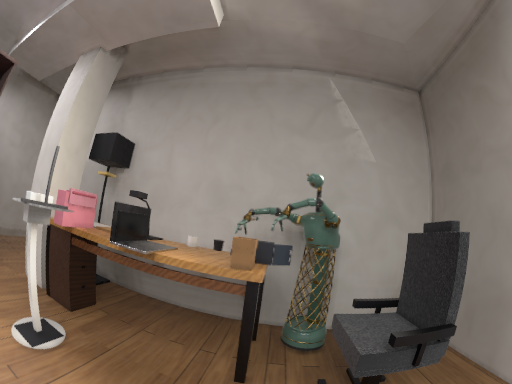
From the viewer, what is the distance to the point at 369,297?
1912mm

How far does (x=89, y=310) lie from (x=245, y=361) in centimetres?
148.1

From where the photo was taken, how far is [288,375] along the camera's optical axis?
1.110m

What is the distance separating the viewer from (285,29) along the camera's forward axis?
183.3 centimetres

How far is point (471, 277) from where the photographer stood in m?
1.144

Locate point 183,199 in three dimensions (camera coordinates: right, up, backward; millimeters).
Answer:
(-795, -82, -2316)

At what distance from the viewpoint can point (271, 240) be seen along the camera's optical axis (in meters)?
2.139

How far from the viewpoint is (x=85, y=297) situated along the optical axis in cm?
140.4

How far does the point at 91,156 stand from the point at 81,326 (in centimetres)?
194.1

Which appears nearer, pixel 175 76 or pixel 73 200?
pixel 73 200

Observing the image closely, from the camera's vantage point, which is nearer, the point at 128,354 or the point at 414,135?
the point at 128,354

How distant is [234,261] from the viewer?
1.165m

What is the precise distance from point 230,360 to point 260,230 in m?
1.260

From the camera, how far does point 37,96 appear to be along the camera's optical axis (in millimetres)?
2440

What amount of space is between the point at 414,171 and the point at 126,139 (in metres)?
3.477

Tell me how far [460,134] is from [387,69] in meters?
1.170

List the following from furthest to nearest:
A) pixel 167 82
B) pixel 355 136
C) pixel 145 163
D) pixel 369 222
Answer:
pixel 167 82, pixel 145 163, pixel 355 136, pixel 369 222

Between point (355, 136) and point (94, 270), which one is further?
point (355, 136)

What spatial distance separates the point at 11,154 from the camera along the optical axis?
6.964ft

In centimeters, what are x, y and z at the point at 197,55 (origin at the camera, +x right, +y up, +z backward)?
(-74.5, 173.9, -235.3)

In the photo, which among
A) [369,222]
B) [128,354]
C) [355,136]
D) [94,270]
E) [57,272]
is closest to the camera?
[128,354]

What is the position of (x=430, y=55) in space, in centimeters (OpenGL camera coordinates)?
(195.3, 152.8, -155.6)

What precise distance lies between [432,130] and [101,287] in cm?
439.4
